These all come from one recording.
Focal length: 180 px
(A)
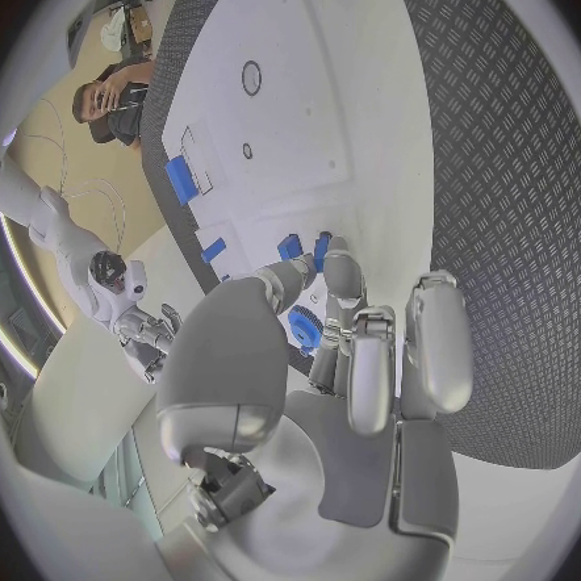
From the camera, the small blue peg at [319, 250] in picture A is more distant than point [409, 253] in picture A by 2.5 cm.
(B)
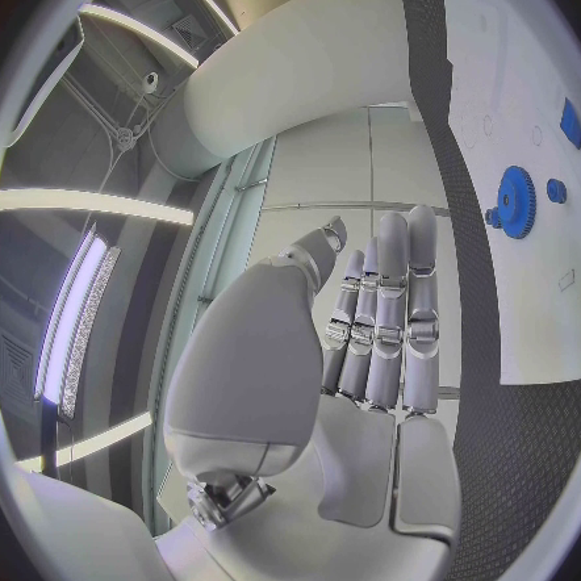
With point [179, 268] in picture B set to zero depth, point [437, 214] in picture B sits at -65.5 cm.
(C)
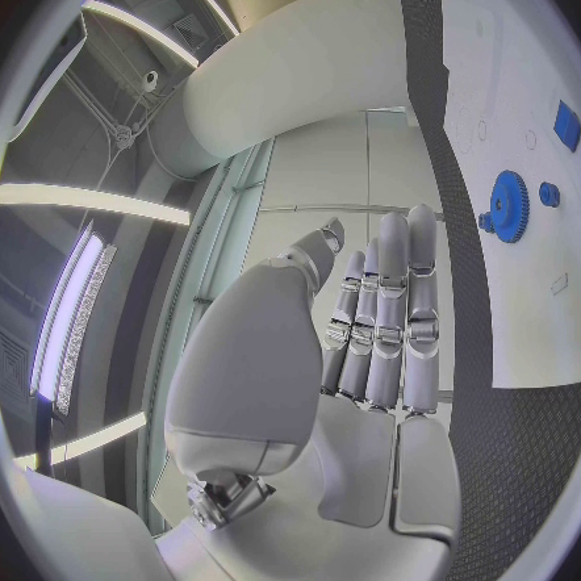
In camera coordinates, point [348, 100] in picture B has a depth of 103.6 cm.
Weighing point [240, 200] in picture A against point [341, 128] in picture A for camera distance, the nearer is point [341, 128] in picture A.
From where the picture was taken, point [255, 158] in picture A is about 13.9 cm away.
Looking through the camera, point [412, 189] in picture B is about 95.2 cm away.
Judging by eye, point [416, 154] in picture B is 99.0 cm from the camera.
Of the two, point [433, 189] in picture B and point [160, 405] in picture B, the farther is point [160, 405] in picture B.
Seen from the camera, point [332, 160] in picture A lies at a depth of 10.1 cm.
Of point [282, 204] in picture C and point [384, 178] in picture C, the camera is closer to point [384, 178] in picture C.
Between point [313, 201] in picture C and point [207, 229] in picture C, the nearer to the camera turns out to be point [313, 201] in picture C.
